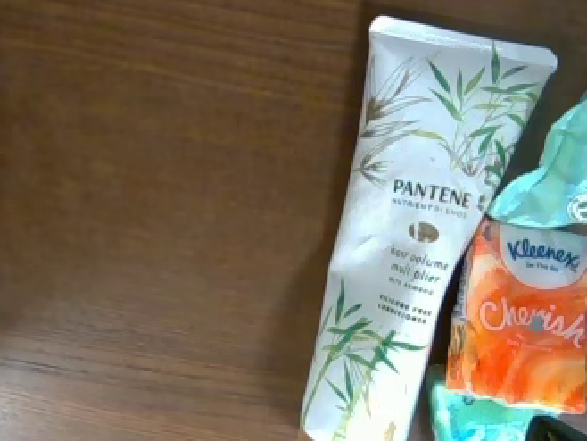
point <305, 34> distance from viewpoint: 26.2 cm.
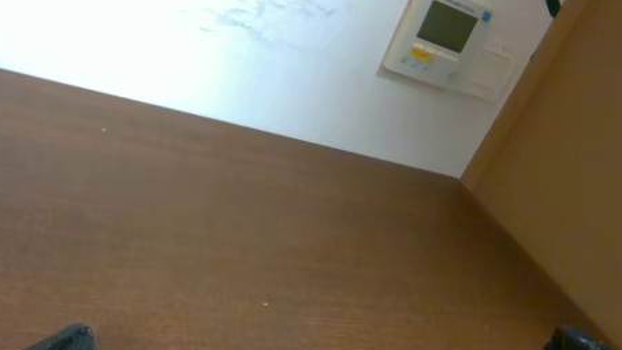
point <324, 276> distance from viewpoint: 41.1 cm.
